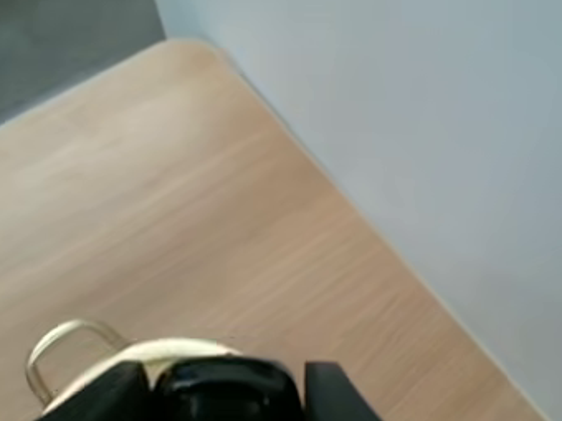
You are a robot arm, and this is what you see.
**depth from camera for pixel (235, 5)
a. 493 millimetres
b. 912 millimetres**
a

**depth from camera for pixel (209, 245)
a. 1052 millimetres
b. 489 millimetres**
b

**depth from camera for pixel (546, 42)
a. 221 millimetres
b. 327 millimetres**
a

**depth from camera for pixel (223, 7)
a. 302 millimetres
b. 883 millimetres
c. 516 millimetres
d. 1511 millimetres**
c

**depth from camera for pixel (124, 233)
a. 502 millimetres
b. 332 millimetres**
a

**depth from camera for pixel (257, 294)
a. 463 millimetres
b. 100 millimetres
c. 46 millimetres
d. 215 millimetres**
a

